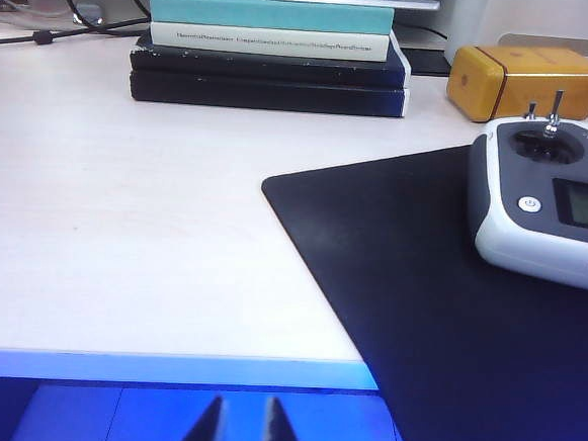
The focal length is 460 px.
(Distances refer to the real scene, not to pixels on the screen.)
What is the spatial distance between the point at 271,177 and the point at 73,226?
15.5 centimetres

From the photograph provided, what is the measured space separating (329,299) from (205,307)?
0.074 meters

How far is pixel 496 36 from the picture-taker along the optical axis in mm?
551

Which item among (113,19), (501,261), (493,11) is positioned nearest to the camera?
(501,261)

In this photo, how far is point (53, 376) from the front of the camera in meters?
0.247

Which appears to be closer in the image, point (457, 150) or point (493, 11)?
point (457, 150)

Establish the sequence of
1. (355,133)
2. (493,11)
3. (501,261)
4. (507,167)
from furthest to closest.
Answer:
(493,11) > (355,133) > (507,167) > (501,261)

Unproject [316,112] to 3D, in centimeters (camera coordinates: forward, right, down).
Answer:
(50.1, 2.4, -11.8)

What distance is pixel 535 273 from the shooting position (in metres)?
0.294

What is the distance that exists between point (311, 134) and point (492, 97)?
19.5cm

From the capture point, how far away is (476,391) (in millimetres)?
237

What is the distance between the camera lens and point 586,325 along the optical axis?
275 millimetres

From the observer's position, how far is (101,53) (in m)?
0.609

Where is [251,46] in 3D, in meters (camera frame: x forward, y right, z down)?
(0.493, -0.046, -0.187)

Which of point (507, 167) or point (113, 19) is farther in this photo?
point (113, 19)

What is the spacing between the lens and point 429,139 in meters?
0.466

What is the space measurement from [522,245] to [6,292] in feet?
1.020

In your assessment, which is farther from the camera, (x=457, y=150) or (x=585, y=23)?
(x=585, y=23)

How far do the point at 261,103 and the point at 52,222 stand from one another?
0.252 metres

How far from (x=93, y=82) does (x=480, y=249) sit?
0.455 metres

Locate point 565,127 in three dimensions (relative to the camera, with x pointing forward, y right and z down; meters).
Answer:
(0.356, 0.208, -0.071)

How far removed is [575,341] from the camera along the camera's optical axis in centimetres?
26.6

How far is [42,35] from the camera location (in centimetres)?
62.2
